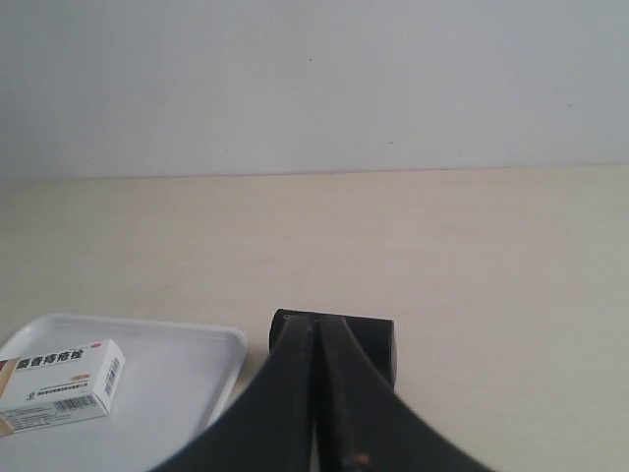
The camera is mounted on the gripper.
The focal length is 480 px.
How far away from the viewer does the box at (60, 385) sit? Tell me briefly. Along the camera's viewing axis, the box at (60, 385) is 40.7 cm out.
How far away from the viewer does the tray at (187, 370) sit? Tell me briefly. Along the camera's viewing axis, the tray at (187, 370) is 44.4 cm out.
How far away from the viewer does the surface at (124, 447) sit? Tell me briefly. Along the camera's viewing axis, the surface at (124, 447) is 38.7 cm out.
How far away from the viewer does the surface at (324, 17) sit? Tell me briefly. Along the camera's viewing axis, the surface at (324, 17) is 57.5 cm out.
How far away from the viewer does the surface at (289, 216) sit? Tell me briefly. Along the camera's viewing axis, the surface at (289, 216) is 63.2 cm out.
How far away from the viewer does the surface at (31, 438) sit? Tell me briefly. Along the camera's viewing axis, the surface at (31, 438) is 40.8 cm out.
